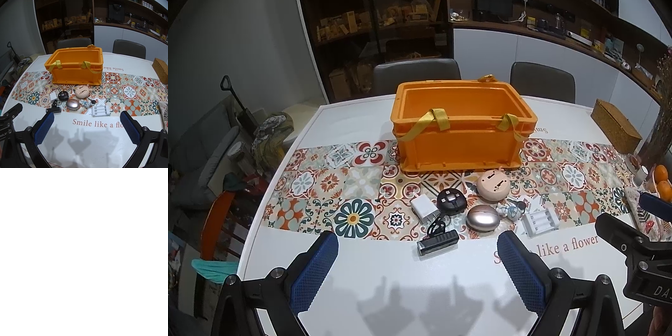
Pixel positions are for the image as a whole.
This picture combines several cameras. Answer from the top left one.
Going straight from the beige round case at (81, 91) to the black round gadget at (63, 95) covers 93 mm.
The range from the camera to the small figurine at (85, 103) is 340 mm.
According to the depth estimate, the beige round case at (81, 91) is 371 mm from the camera.
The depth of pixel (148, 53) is 935 mm.
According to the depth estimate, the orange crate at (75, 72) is 383 mm from the camera.
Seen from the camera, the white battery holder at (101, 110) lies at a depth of 332 mm.
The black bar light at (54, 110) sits 326 mm from the camera.
